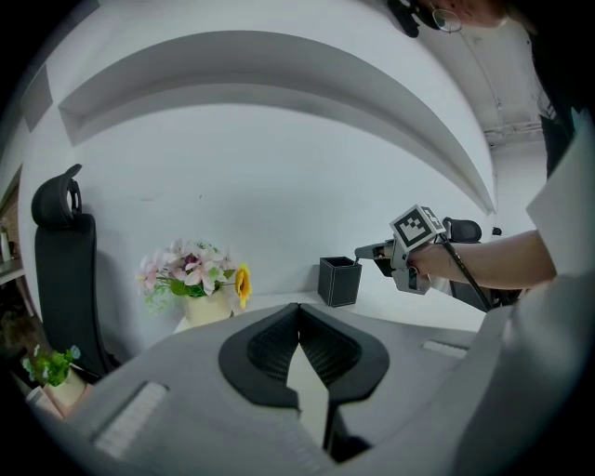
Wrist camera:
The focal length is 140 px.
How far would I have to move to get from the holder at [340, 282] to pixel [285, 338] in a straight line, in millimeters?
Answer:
Best guess: 284mm.
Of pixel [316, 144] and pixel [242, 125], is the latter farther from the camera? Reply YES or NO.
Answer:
NO
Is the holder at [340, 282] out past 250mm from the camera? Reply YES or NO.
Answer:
YES
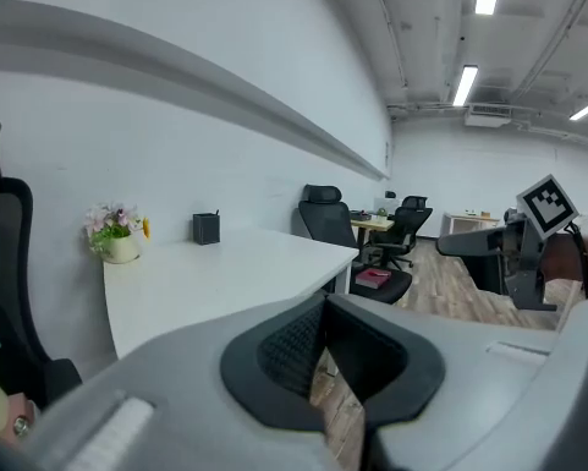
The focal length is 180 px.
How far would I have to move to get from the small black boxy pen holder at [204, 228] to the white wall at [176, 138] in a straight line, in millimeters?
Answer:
Best guess: 387mm.
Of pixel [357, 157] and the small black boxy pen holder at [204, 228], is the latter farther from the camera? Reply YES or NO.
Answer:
NO
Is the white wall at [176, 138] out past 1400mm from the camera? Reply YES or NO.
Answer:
NO
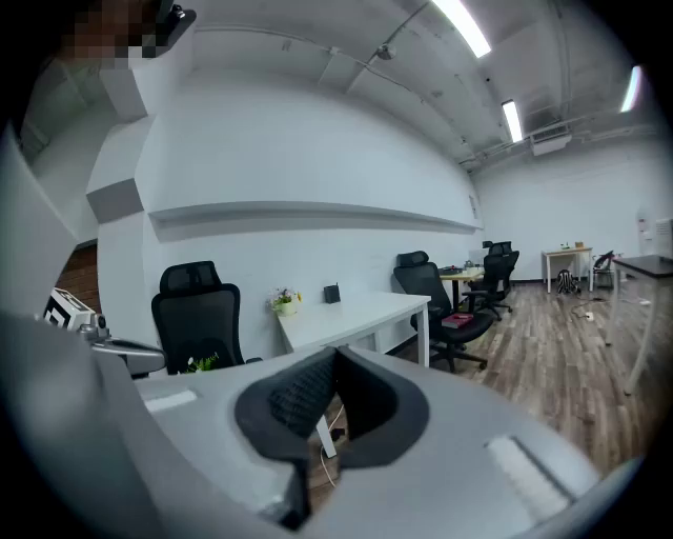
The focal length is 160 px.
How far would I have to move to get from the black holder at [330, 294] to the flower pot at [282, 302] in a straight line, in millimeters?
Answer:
Best guess: 343mm.
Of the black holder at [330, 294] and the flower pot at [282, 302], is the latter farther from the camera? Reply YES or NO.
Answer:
NO
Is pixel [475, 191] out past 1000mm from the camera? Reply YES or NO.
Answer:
YES
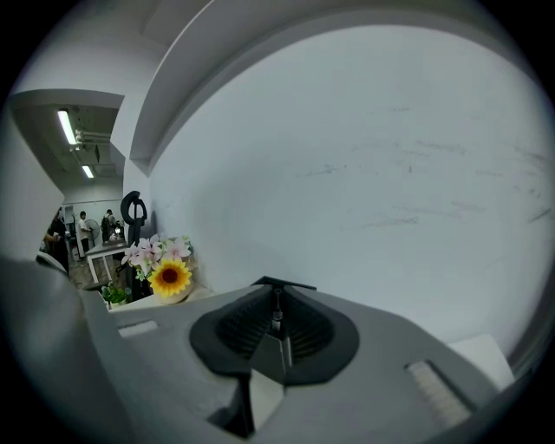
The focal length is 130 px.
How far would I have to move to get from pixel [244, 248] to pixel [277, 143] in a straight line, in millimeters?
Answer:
Best guess: 196mm.
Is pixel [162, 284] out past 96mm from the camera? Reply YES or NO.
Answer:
YES
